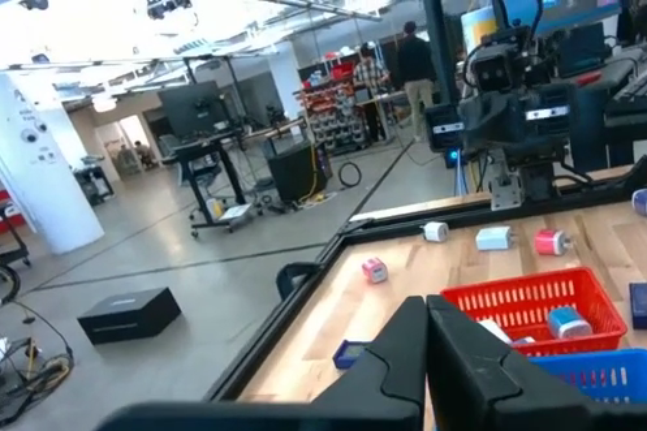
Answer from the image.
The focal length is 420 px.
The blue basket seen at (619, 376) is the target; the vertical direction the red basket seen at (514, 301) needs to travel in the image is down.
If the robot picked up the black block seen at (129, 317), it would carry it to the blue basket seen at (619, 376) by moving it to the right in the frame.
For the red basket seen at (514, 301) to be centred across the width of the image, it must move to the left.
